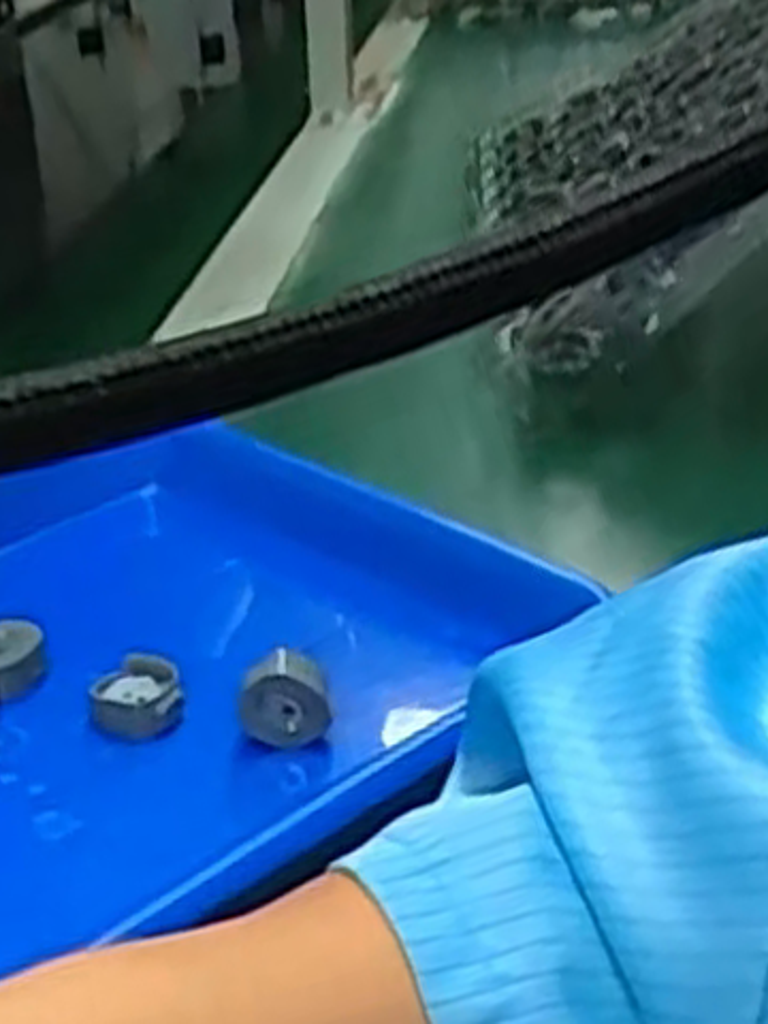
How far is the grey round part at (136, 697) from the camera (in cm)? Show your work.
Opposite edges: (88, 697), (183, 697)
True size ≈ 2.9 cm
Size in the image = 183 - 88 = 95 px
Focal length ≈ 1600 px
Depth = focal length * true size / size in the image = 1600 * 2.9 / 95 = 48.8 cm
